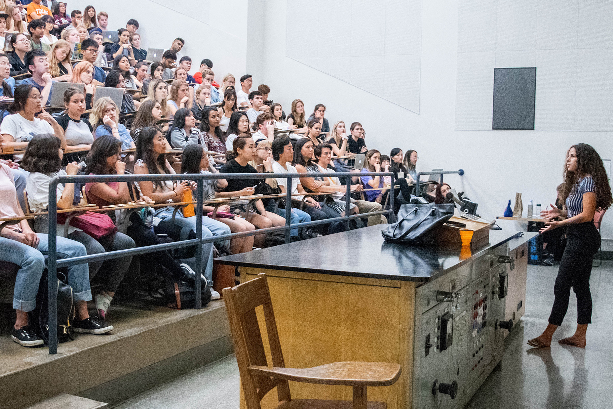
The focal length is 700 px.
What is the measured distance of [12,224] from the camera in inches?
150

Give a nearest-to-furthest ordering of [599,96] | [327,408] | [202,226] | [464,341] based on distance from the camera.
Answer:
[327,408], [464,341], [202,226], [599,96]

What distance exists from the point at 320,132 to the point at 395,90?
2515mm

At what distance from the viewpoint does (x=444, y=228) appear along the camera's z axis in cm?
375

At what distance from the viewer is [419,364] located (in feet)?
9.31

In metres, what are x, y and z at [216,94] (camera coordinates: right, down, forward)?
(-1.33, -1.62, 10.36)

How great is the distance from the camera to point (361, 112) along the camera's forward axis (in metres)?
12.0

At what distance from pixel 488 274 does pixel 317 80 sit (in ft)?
28.4

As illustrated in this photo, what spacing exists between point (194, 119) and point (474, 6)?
5.40 meters

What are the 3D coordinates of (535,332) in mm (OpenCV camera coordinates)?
(1815, 1014, 5597)

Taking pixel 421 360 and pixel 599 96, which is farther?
pixel 599 96

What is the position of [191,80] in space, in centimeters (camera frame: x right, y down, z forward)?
(-182, -196, 1112)

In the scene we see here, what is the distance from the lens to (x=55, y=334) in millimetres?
3357

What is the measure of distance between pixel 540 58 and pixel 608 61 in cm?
94

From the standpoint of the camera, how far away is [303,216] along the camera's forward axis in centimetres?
650

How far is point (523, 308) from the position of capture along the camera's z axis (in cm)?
590

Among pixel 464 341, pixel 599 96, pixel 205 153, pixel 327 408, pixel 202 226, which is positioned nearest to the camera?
pixel 327 408

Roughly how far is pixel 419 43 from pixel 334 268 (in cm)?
927

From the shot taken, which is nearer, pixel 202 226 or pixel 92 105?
pixel 202 226

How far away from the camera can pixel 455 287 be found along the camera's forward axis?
3.30m

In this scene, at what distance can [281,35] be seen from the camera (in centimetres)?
1252

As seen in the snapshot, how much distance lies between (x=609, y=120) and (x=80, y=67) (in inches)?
295

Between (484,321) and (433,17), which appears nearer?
(484,321)
